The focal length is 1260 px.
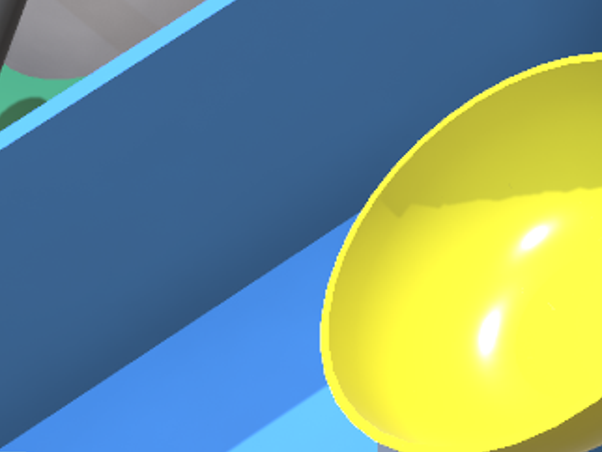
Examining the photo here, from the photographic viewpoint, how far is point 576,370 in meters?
0.377

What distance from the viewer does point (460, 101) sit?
0.485 metres

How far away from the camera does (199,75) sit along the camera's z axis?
43.2 cm

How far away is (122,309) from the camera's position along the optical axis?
19.15 inches

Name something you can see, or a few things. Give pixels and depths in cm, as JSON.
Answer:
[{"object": "bowl", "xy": [539, 266], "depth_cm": 41.3}]

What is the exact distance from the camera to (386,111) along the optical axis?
1.554 feet
